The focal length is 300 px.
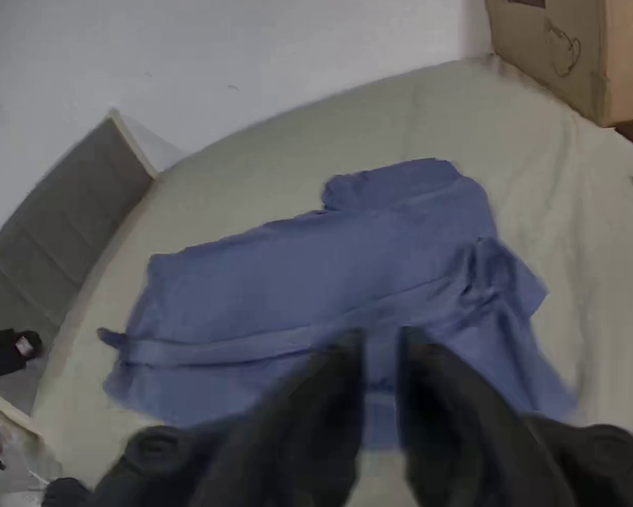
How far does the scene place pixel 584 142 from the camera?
1.021 ft

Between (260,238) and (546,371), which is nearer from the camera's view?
(546,371)

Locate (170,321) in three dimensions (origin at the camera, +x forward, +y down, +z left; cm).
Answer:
(47.5, 12.2, 25.5)

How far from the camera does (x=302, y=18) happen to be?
0.739 m

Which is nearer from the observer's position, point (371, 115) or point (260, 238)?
point (260, 238)

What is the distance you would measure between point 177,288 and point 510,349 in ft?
1.747

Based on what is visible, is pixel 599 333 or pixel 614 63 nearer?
pixel 599 333

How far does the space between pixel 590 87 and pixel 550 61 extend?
0.160 meters

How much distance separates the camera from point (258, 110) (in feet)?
3.314

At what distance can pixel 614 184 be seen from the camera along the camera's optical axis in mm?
245

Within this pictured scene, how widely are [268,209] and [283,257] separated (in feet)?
0.493

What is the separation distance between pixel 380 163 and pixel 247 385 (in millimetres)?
412

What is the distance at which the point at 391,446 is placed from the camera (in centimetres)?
22.0

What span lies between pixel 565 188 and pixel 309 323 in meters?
0.376

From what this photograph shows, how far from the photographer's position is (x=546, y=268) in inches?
9.61

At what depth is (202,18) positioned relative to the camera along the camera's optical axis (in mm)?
757

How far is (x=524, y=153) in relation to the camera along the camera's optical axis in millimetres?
357

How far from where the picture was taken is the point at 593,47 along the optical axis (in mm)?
243

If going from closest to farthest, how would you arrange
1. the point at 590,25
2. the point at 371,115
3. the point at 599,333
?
1. the point at 599,333
2. the point at 590,25
3. the point at 371,115

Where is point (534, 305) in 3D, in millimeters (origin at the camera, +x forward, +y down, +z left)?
(230, 59, -205)

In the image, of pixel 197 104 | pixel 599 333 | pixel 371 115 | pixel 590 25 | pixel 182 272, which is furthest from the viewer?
pixel 197 104

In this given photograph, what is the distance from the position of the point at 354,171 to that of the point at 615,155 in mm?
453

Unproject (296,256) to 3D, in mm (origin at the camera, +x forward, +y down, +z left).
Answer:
(436, 5, 30)
